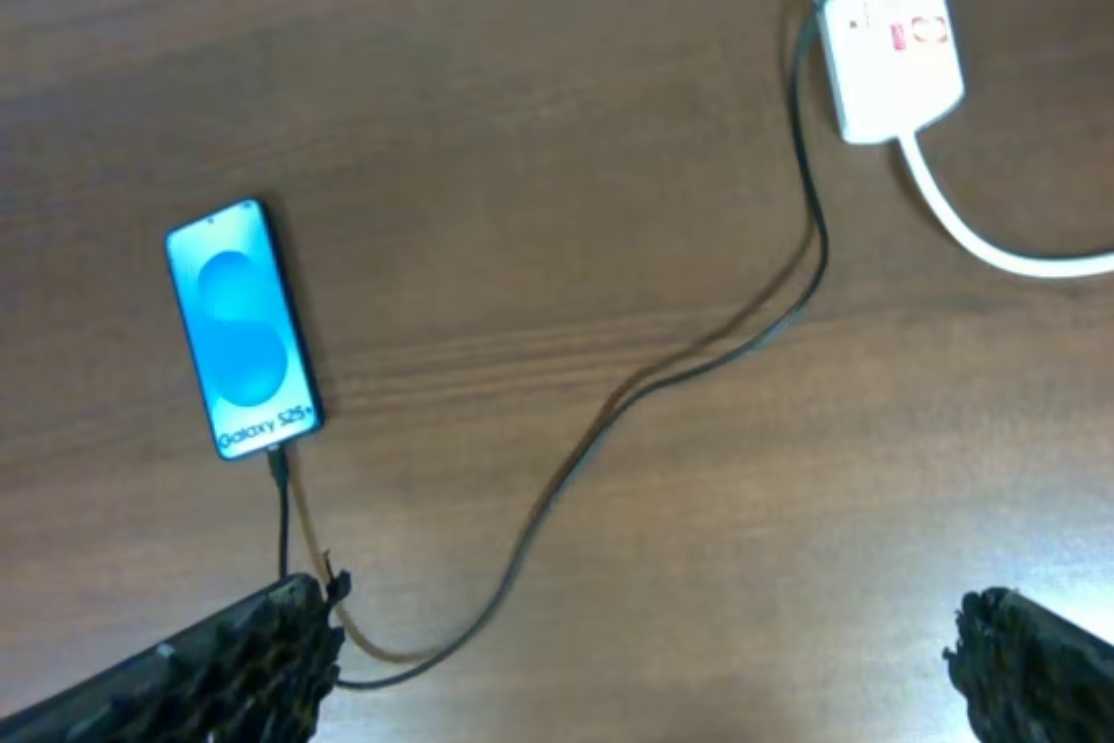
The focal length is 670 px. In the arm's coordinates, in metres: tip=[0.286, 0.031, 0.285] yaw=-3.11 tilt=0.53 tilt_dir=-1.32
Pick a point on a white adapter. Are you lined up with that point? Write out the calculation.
White adapter: at (892, 54)
Going straight down, the gripper lands at: (723, 477)
Gap right in the image ≈ 0.094 m
Gap up in the image ≈ 0.230 m
Image right, in the arm's axes = (cos(yaw), sin(yaw)) = (cos(-3.11), sin(-3.11)) = (-1.000, -0.032)
Image up, in the arm's axes = (-sin(yaw), cos(yaw)) = (0.032, -1.000)
Move = gap right * image right + gap up * image up = 0.094 * (-1.000, -0.032) + 0.230 * (0.032, -1.000) = (-0.087, -0.233) m
Target = tip + move = (0.286, 0.031) + (-0.087, -0.233) = (0.199, -0.202) m
Length of the move = sqrt((-0.087)^2 + (-0.233)^2) = 0.249 m
Lined up (within 0.02 m)? 0.249 >= 0.02, so no
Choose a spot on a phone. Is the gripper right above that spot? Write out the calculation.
Phone: at (250, 360)
Going straight down, the gripper lands at: (723, 477)
Gap right in the image ≈ -0.300 m
Gap up in the image ≈ 0.071 m
Image right, in the arm's axes = (cos(yaw), sin(yaw)) = (cos(-3.11), sin(-3.11)) = (-1.000, -0.032)
Image up, in the arm's axes = (-sin(yaw), cos(yaw)) = (0.032, -1.000)
Move = gap right * image right + gap up * image up = -0.300 * (-1.000, -0.032) + 0.071 * (0.032, -1.000) = (0.302, -0.061) m
Target = tip + move = (0.286, 0.031) + (0.302, -0.061) = (0.588, -0.030) m
Length of the move = sqrt(0.302^2 + (-0.061)^2) = 0.308 m
Lined up (within 0.02 m)? 0.308 >= 0.02, so no
